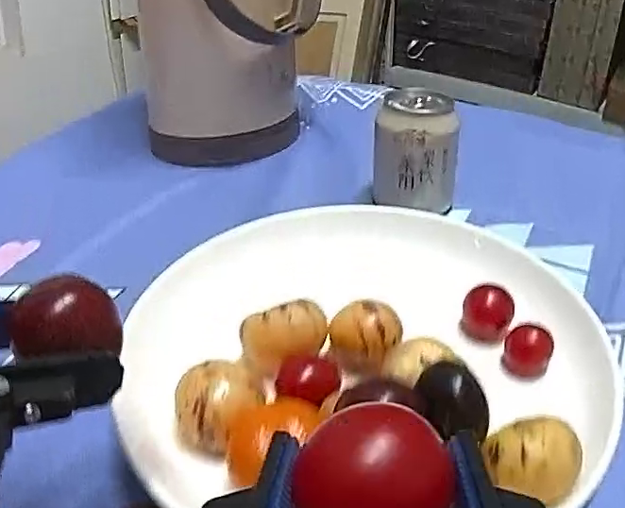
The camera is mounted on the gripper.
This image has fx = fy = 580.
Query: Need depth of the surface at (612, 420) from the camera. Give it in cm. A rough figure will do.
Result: The surface at (612, 420) sits about 23 cm away.
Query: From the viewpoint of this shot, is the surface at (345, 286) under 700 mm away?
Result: yes
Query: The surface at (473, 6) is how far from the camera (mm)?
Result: About 1291 mm from the camera.
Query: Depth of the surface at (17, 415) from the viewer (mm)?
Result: 135 mm or so.
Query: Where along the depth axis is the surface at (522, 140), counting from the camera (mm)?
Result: Somewhere near 564 mm.
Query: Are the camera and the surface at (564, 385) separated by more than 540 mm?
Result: no
